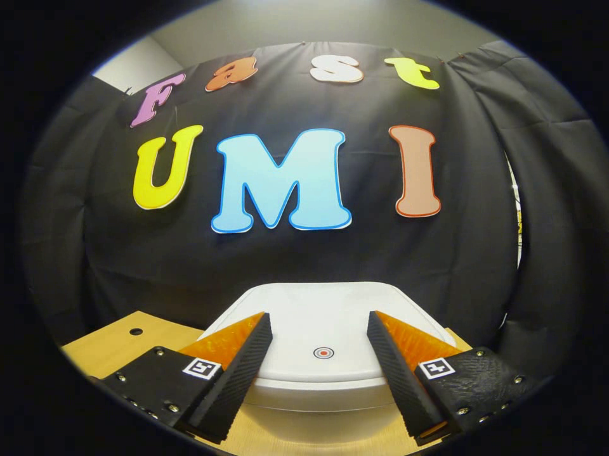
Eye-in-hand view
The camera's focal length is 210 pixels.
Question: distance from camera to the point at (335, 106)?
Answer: It's about 48 centimetres away.

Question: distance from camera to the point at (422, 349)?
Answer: It's about 8 centimetres away.

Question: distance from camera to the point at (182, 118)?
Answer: It's about 52 centimetres away.

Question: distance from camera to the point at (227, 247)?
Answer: It's about 51 centimetres away.

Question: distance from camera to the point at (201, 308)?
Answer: It's about 53 centimetres away.

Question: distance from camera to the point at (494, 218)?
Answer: It's about 40 centimetres away.

